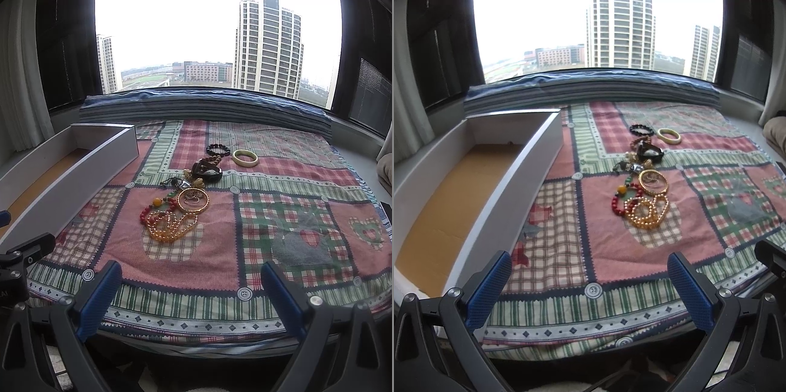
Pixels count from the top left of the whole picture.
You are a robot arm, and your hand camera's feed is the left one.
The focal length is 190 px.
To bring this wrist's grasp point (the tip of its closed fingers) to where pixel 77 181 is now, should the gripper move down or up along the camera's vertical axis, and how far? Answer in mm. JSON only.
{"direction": "up", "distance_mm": 80}

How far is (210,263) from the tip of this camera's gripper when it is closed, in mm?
170

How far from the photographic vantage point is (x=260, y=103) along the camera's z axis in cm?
66.9

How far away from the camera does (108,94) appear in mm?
787

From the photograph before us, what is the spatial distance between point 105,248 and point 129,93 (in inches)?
28.31

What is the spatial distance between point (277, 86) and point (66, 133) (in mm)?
935

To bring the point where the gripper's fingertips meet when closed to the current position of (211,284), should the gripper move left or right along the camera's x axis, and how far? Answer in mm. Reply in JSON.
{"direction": "right", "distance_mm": 28}

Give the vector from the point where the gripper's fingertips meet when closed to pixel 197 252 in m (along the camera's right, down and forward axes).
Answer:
(0.006, 0.048, 0.169)

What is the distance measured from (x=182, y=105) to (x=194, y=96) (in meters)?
0.060

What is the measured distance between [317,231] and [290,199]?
0.104 m

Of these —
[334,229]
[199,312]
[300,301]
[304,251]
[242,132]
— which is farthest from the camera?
[242,132]

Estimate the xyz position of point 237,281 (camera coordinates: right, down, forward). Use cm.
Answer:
(6.5, 13.0, 25.7)

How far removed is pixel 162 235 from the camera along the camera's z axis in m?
0.321

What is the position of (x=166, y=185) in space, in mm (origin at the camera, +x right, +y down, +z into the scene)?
(-68, -23, 421)

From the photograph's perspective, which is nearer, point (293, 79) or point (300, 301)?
point (300, 301)

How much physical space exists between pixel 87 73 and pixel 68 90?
183 mm

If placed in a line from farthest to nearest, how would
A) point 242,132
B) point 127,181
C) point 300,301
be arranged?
point 242,132 > point 127,181 > point 300,301

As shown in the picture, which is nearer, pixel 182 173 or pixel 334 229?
pixel 334 229

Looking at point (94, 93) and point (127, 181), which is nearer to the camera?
point (127, 181)

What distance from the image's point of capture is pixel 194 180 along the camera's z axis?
1.429ft

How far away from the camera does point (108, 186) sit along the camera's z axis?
426 mm

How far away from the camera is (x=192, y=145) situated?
0.578 metres

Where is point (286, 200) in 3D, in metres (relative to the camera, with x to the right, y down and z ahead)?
(0.206, 0.009, 0.389)

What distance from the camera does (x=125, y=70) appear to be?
2.428ft

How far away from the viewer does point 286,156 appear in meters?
0.542

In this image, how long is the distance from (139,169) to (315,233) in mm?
454

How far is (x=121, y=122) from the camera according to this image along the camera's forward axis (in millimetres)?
739
